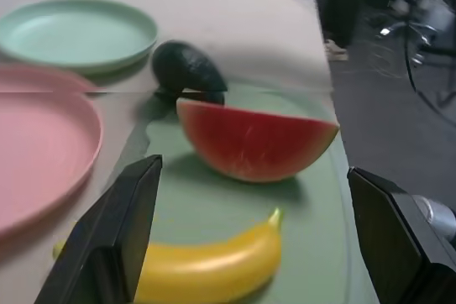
If a point cloud filter discards everything nearer than a cutoff distance, which of the banana or the avocado could survive while the other is cut?
=> the avocado
Suppose the avocado and the banana were aligned directly in front of the lens, one behind the other. Which would hide the other, the avocado or the banana?
=> the banana
